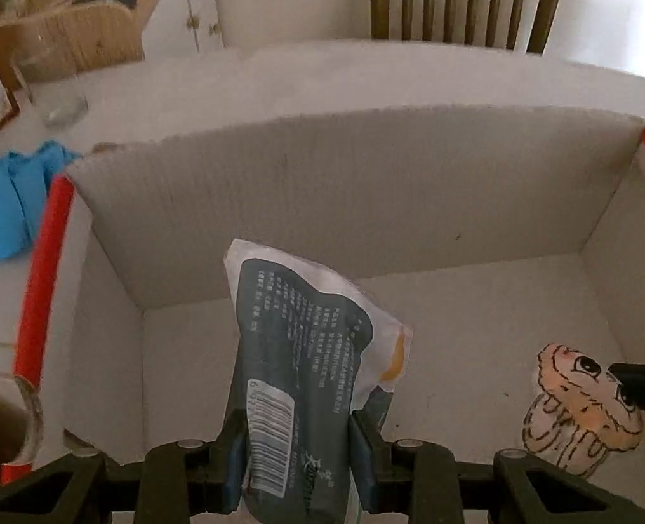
**What's farther from the viewpoint: the open cardboard box seen at 368,190 or the dark grey snack pouch seen at 298,380?
(A) the dark grey snack pouch
(B) the open cardboard box**
B

**Tell me how far into the scene the spot at 242,111 sits, measured from the camera.
(A) 36.2 centimeters
(B) 21.9 centimeters
(C) 59.8 centimeters
(D) 98.7 centimeters**
A

**What's the distance from my viewpoint to the spot at 121,408?
(A) 35.5 centimeters
(B) 18.9 centimeters**
B

**What's the depth of the spot at 557,358 in this frame?
(A) 15.0 centimeters
(B) 7.1 centimeters
(C) 32.0 centimeters**
A

**Need depth of the spot at 46,448 from the camera.
(A) 50.4 centimeters
(B) 11.8 centimeters
(C) 24.4 centimeters
(D) 104.2 centimeters**
B

**Depth reading at the spot at 507,79?
(A) 27.9 centimeters
(B) 39.2 centimeters
(C) 19.9 centimeters
(D) 55.1 centimeters**
B

**Say the depth of the spot at 633,218.
(A) 10.7 centimeters
(B) 21.3 centimeters**
B

